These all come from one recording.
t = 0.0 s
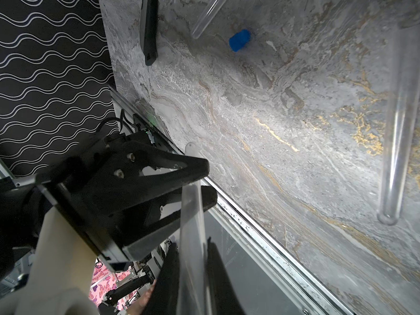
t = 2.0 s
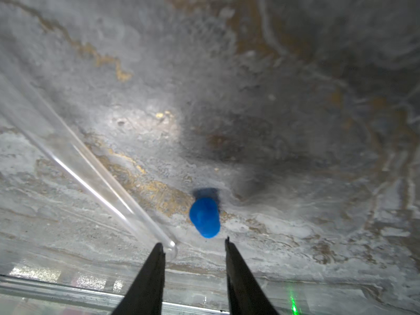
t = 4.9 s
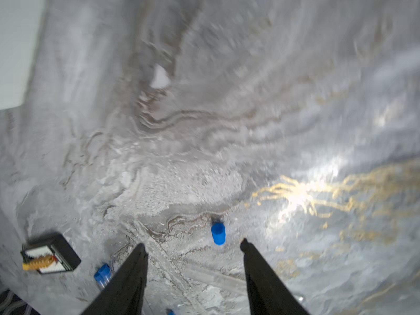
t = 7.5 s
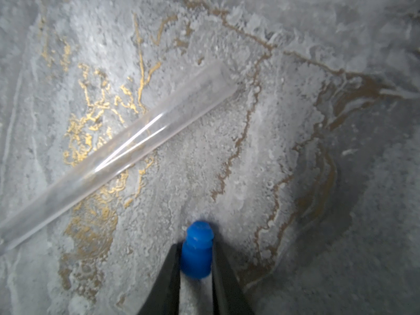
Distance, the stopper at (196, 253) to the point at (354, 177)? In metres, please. Looks like 0.083 m.
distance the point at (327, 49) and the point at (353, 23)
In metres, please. My estimate is 0.014 m.
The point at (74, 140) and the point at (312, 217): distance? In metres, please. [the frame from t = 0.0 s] 0.710 m or so.
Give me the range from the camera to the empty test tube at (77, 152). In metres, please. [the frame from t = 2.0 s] I'd say 0.090 m.
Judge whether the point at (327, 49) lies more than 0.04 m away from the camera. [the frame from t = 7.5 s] yes
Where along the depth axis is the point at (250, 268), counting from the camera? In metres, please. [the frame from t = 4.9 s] It's roughly 0.086 m from the lens.
